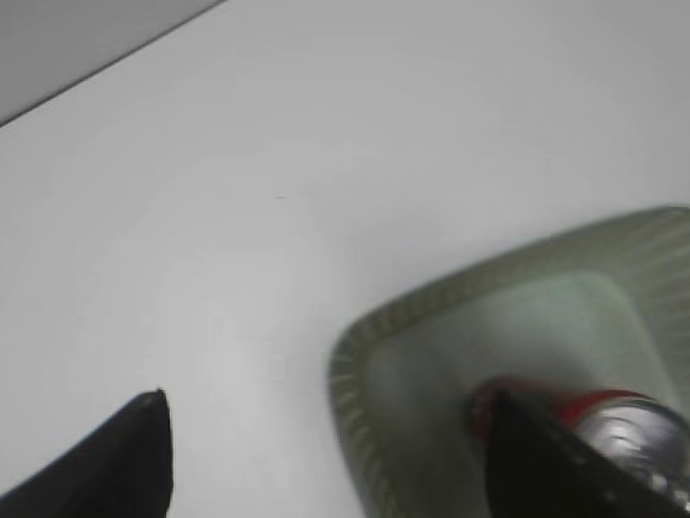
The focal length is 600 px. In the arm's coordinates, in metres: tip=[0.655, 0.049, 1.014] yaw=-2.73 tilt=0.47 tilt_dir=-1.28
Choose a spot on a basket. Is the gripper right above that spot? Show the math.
Basket: at (411, 368)
Spot straight below the gripper: (297, 376)
Error right in the image: about 0.068 m
Error up in the image: about 0.005 m
Image right, in the arm's axes = (cos(yaw), sin(yaw)) = (cos(-2.73), sin(-2.73)) = (-0.916, -0.400)
Image up, in the arm's axes = (-sin(yaw), cos(yaw)) = (0.400, -0.916)
Move = error right * image right + error up * image up = 0.068 * (-0.916, -0.400) + 0.005 * (0.400, -0.916) = (-0.060, -0.032) m
Goal = tip + move = (0.655, 0.049) + (-0.060, -0.032) = (0.595, 0.017) m
Distance to move = sqrt((-0.060)^2 + (-0.032)^2) = 0.068 m
Lined up (within 0.02 m)? 0.068 >= 0.02, so no
